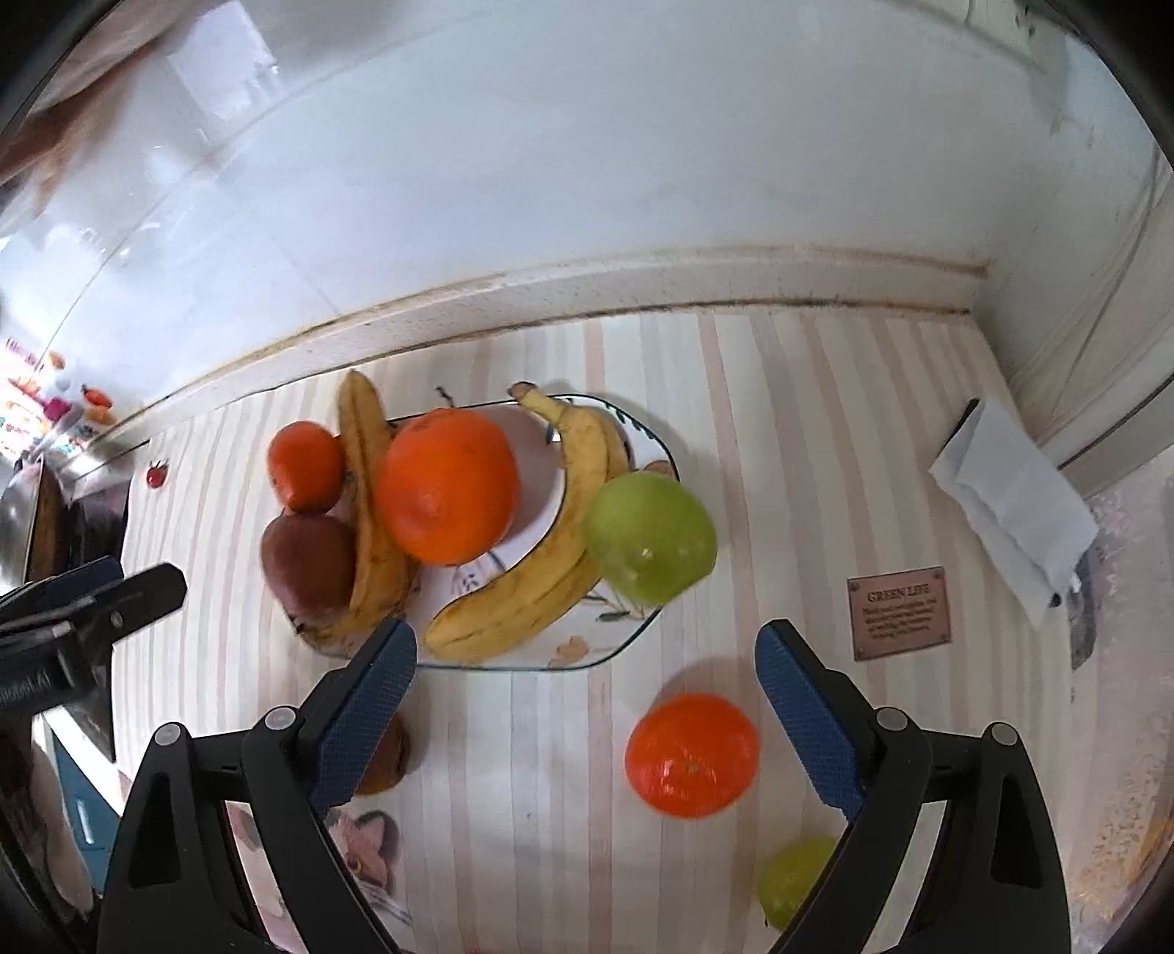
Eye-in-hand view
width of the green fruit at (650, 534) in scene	0.052 meters.
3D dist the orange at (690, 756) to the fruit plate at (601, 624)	0.083 meters.
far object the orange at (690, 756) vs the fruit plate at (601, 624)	The fruit plate.
